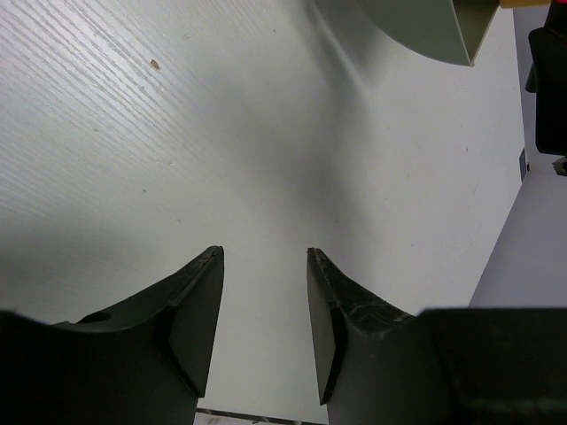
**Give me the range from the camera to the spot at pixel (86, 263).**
0.215 m

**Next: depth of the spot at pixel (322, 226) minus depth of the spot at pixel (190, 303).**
0.265 m

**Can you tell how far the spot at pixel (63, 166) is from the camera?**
0.194 m

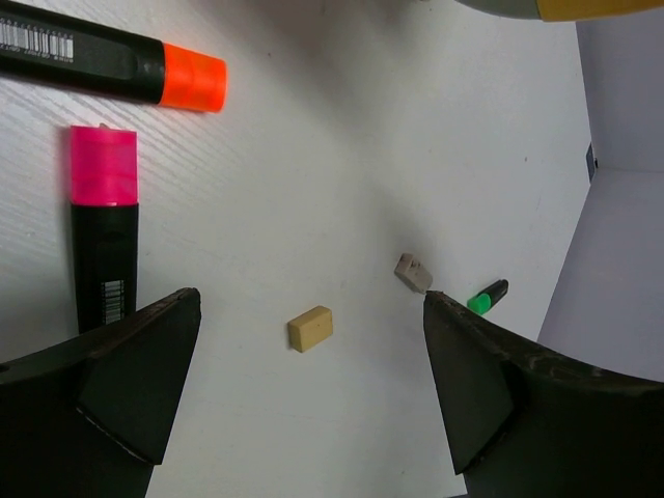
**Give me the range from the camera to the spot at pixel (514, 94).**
0.481 m

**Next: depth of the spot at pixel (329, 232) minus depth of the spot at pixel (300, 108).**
0.045 m

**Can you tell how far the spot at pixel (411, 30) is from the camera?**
0.318 m

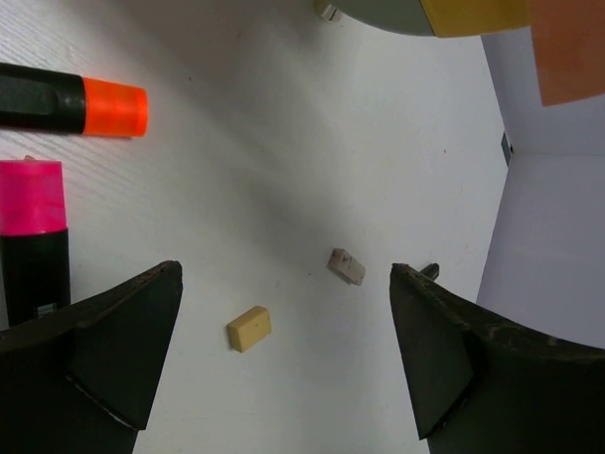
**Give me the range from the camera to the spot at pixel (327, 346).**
0.404 m

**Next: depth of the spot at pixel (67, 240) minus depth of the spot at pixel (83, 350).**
0.106 m

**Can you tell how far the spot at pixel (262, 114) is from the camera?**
0.290 m

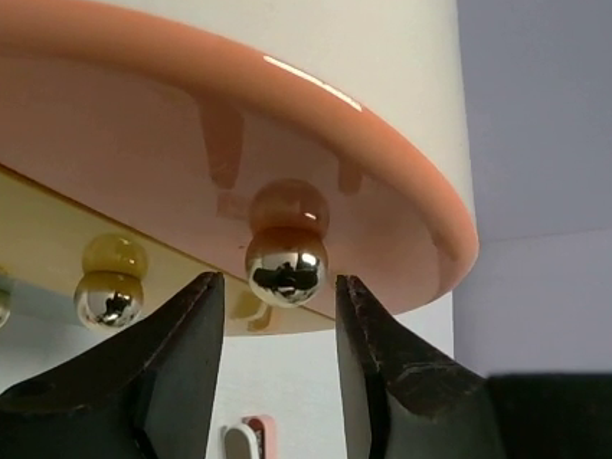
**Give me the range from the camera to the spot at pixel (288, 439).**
0.505 m

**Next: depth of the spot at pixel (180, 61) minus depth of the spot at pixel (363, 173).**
-0.029 m

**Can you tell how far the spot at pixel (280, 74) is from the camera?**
0.102 m

